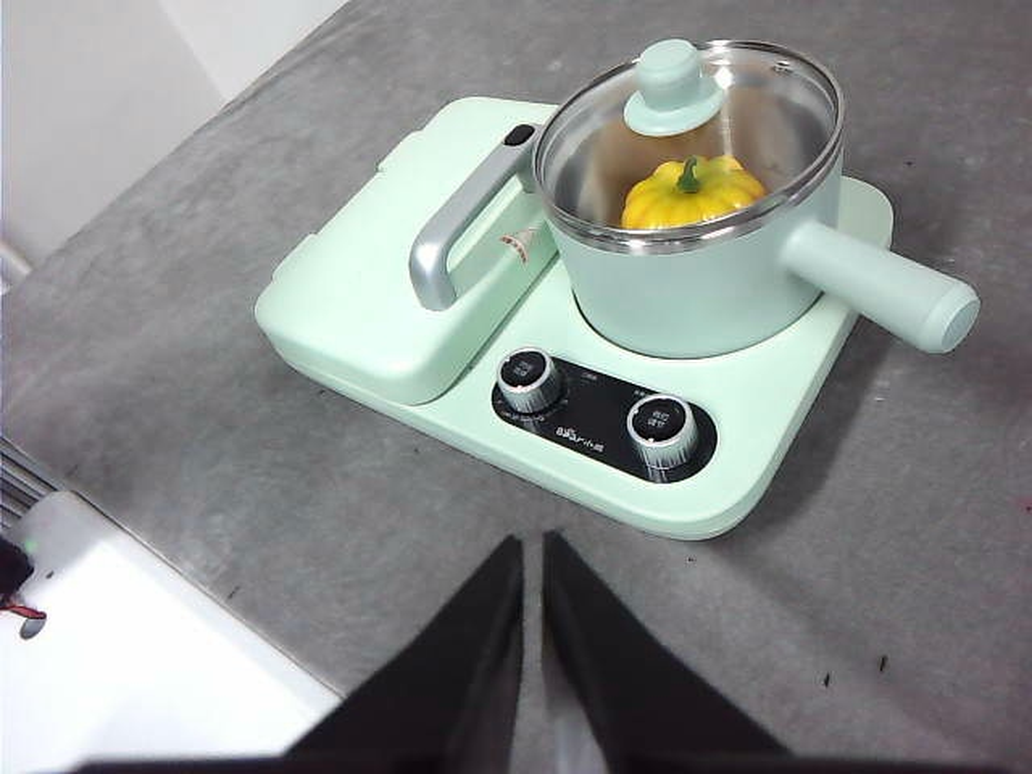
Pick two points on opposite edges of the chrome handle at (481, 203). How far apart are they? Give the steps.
Actual span ~ 13.1 cm
Endpoints: (417, 295), (535, 126)
Span in pixels = sqrt((535 - 417)**2 + (295 - 126)**2) = 206 px
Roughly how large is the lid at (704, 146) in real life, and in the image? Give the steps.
Actual span ~ 15.5 cm
Endpoints: (537, 146), (839, 146)
Span in pixels = 839 - 537 = 302 px
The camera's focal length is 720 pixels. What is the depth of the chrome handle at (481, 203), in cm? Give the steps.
Distance from the camera = focal length * actual span / span in pixels = 720 * 13.1 / 206 = 45.8 cm
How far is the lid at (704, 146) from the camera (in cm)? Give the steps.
Distance from the camera = focal length * actual span / span in pixels = 720 * 15.5 / 302 = 37.0 cm
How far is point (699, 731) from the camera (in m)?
0.069
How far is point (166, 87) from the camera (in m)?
1.423
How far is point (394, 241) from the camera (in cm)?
48.8
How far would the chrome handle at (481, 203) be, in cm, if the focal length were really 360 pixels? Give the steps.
Distance from the camera = focal length * actual span / span in pixels = 360 * 13.1 / 206 = 22.9 cm
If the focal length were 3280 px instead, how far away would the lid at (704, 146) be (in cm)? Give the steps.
Distance from the camera = focal length * actual span / span in pixels = 3280 * 15.5 / 302 = 168.3 cm
